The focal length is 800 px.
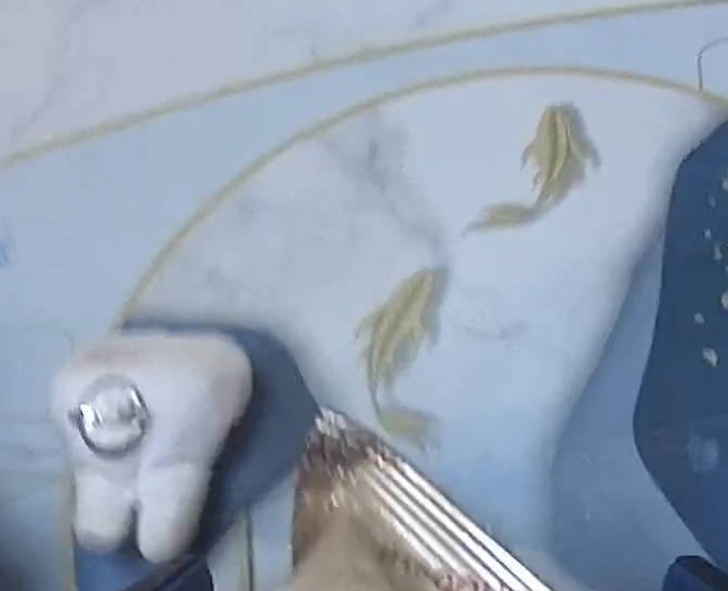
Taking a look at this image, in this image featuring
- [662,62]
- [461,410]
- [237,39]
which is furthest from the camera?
[237,39]

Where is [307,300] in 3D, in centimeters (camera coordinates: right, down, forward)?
(-1.5, 0.1, 21.3)

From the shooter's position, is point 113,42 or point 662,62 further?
point 113,42

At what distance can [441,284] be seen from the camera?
207mm

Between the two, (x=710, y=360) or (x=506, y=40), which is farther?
(x=506, y=40)

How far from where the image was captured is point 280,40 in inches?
10.71

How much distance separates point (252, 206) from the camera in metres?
0.234

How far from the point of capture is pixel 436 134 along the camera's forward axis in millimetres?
235

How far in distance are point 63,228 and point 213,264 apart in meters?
0.060

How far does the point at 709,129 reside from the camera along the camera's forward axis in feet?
0.715

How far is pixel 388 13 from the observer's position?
0.268 metres

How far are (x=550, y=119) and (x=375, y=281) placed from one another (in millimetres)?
73

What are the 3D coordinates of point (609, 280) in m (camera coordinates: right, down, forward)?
(0.062, -0.004, 0.198)

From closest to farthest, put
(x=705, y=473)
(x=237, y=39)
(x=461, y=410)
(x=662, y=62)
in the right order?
(x=705, y=473), (x=461, y=410), (x=662, y=62), (x=237, y=39)

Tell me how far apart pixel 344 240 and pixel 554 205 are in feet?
0.189

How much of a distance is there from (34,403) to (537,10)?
0.201 meters

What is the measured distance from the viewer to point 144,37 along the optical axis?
29.1cm

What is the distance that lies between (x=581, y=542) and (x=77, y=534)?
11.6 cm

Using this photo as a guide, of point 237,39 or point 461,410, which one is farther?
point 237,39

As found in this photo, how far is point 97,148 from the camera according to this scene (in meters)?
0.263

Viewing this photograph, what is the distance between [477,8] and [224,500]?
17.9 centimetres

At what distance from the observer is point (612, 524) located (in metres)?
0.167

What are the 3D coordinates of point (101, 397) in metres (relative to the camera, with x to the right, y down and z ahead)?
(-0.061, 0.022, 0.179)
